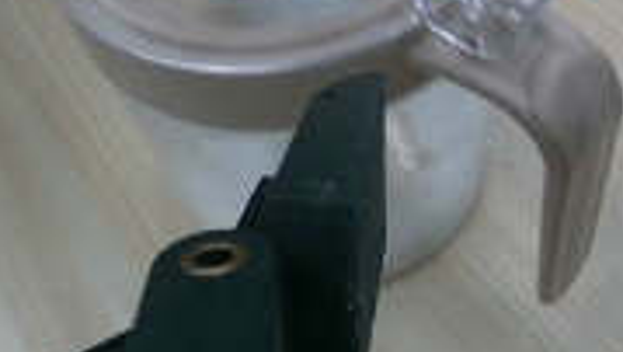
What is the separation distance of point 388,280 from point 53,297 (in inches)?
3.23

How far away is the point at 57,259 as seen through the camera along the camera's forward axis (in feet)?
0.680

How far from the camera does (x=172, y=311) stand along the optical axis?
6.5 centimetres

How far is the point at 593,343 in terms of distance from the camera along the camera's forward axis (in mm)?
175

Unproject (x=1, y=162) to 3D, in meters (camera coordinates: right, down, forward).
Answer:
(-0.083, -0.005, 0.225)

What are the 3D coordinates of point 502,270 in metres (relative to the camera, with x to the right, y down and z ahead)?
(0.048, 0.023, 0.186)

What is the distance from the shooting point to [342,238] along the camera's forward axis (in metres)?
0.068

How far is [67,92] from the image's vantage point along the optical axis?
0.764ft

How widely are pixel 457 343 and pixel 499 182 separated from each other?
4.3 cm

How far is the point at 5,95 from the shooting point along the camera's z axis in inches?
9.29

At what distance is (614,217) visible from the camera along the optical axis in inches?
7.37

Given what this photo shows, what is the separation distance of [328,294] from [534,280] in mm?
126

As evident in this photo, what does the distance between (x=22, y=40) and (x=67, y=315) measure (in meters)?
0.093

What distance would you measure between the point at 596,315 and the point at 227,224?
0.094 m

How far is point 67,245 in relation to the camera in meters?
0.208

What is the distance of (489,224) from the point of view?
19.3 cm

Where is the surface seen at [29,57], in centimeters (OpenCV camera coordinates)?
(-8.3, -3.6, 24.1)
